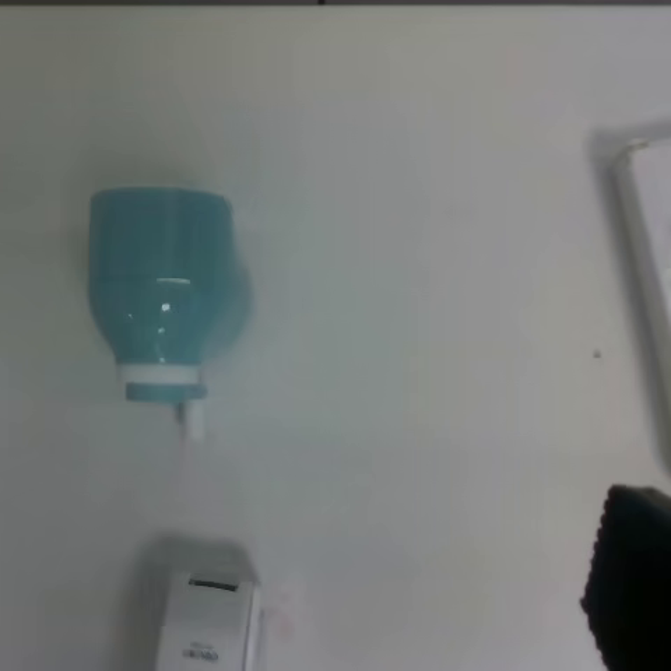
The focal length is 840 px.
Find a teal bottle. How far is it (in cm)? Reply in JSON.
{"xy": [164, 287], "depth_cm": 33.4}
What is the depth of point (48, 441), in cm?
42.9
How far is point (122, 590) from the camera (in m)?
0.42
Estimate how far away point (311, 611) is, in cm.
40.1
